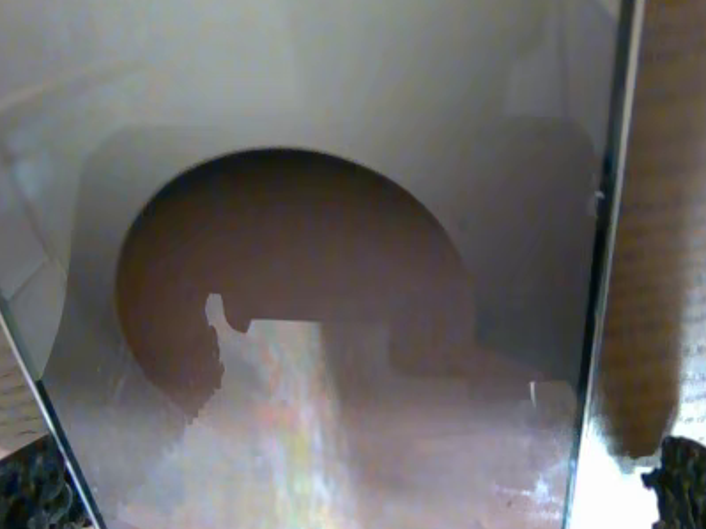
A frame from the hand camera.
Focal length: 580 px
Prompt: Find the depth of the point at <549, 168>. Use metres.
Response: Approx. 0.074 m.

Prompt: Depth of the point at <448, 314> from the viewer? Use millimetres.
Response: Approx. 84 mm.

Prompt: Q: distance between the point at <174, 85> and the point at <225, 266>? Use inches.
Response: Approx. 1.0 in.

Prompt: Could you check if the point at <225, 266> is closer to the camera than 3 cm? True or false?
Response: False.

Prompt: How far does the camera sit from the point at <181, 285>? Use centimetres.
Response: Approx. 8.3 cm.

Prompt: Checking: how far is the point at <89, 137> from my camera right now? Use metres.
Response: Approx. 0.073 m.

